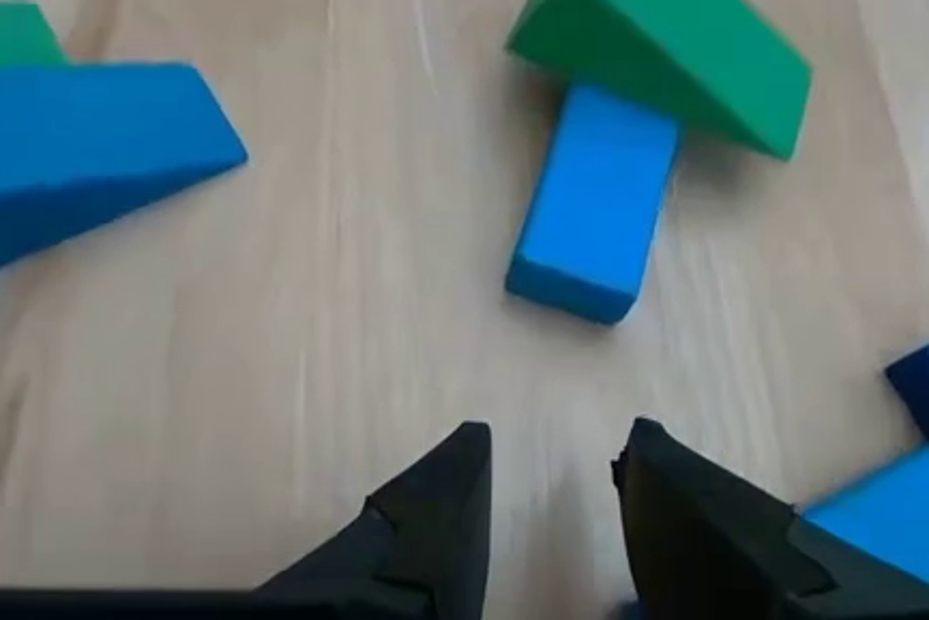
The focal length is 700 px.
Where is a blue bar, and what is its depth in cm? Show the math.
Position in the image: (597, 202)
Endpoints: (540, 187), (656, 225)
Size in pixels = sqrt((656 - 540)^2 + (225 - 187)^2) = 122 px
Real size: about 2.4 cm
Distance from the camera = focal length * real size / size in pixels = 700 * 2.4 / 122 = 13.8 cm
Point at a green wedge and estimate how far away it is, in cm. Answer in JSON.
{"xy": [664, 33], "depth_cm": 13.2}
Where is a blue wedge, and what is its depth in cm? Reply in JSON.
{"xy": [22, 151], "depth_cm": 12.1}
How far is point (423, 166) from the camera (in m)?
0.15
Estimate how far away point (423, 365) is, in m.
0.13
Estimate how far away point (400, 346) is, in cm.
13.4
